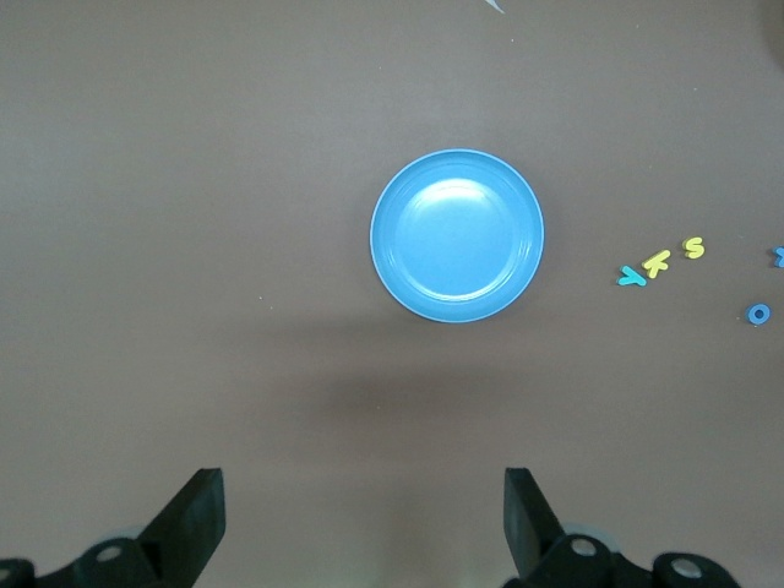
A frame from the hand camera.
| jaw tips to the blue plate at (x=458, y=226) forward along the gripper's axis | 40.3 centimeters |
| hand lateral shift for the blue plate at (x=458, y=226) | 8.3 centimeters right |
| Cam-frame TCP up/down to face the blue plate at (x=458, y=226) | up |
